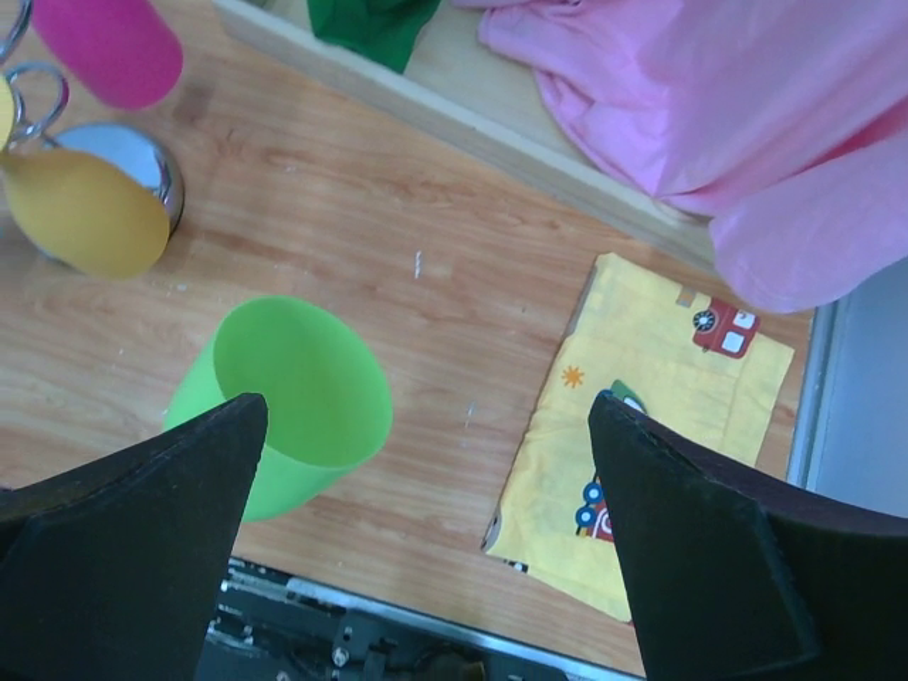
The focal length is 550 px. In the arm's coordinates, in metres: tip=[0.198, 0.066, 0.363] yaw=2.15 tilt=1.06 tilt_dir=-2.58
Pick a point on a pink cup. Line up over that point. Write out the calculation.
Pink cup: at (118, 46)
Going straight down, the gripper lands at: (430, 433)
Gap right in the image ≈ -0.222 m
Gap up in the image ≈ 0.265 m
Image right, in the arm's axes = (cos(yaw), sin(yaw)) = (cos(2.15), sin(2.15)) = (-0.547, 0.837)
Image up, in the arm's axes = (-sin(yaw), cos(yaw)) = (-0.837, -0.547)
Move = gap right * image right + gap up * image up = -0.222 * (-0.547, 0.837) + 0.265 * (-0.837, -0.547) = (-0.100, -0.331) m
New position = tip + move = (0.198, 0.066) + (-0.100, -0.331) = (0.098, -0.265) m
Distance to move = sqrt((-0.100)^2 + (-0.331)^2) = 0.346 m
Lined up already (within 0.02 m)? 0.346 >= 0.02, so no
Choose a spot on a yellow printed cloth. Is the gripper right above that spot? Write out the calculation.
Yellow printed cloth: at (685, 355)
Going straight down, the gripper lands at: (430, 433)
Gap right in the image ≈ 0.232 m
Gap up in the image ≈ 0.071 m
Image right, in the arm's axes = (cos(yaw), sin(yaw)) = (cos(2.15), sin(2.15)) = (-0.547, 0.837)
Image up, in the arm's axes = (-sin(yaw), cos(yaw)) = (-0.837, -0.547)
Move = gap right * image right + gap up * image up = 0.232 * (-0.547, 0.837) + 0.071 * (-0.837, -0.547) = (-0.186, 0.155) m
New position = tip + move = (0.198, 0.066) + (-0.186, 0.155) = (0.012, 0.221) m
Distance to move = sqrt((-0.186)^2 + 0.155^2) = 0.242 m
Lined up (within 0.02 m)? 0.242 >= 0.02, so no
